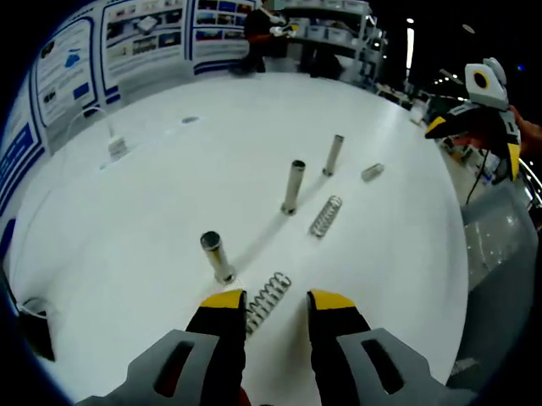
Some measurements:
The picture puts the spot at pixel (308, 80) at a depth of 915 millimetres.
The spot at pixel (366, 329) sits 60 millimetres from the camera.
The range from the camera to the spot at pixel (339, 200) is 188 millimetres.
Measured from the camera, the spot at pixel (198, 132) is 291 millimetres away.
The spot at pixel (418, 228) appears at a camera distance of 184 millimetres.
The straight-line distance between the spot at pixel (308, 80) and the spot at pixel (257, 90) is 597 millimetres.
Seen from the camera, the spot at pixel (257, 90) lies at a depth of 547 millimetres.
